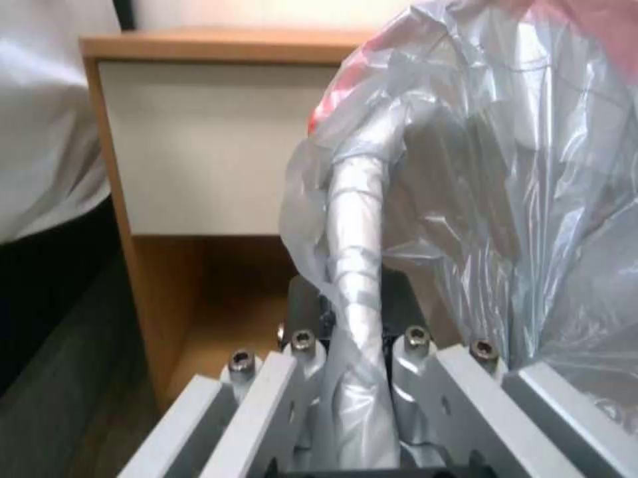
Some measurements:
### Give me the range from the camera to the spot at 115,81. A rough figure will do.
331 mm

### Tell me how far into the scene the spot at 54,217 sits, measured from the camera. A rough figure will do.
354 mm

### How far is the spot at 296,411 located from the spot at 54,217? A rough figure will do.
395 mm

